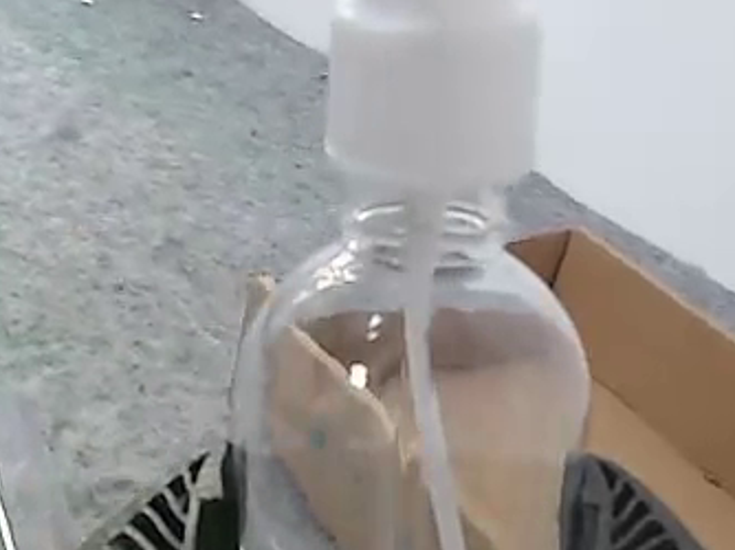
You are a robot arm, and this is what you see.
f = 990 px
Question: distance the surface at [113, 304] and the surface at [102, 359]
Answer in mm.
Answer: They're about 34 mm apart.

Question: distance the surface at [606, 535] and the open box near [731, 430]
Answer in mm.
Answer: They're about 271 mm apart.

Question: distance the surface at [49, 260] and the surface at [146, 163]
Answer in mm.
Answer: They're about 98 mm apart.

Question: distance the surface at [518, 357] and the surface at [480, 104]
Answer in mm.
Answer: They're about 33 mm apart.

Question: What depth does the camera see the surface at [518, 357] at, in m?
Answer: 0.120 m, roughly.

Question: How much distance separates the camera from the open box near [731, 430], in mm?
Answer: Around 361 mm.

